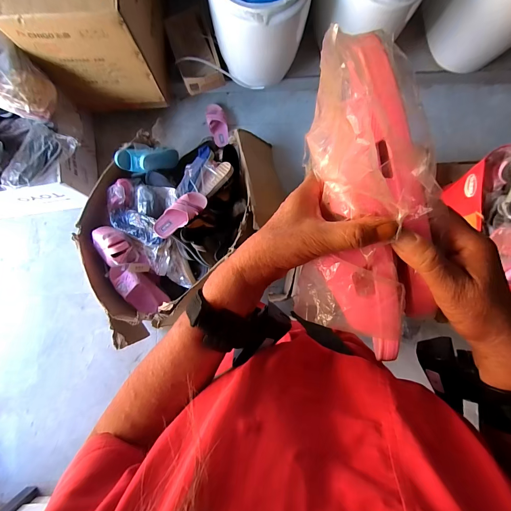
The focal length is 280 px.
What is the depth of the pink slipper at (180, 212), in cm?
107.6
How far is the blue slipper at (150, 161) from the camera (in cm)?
121.1
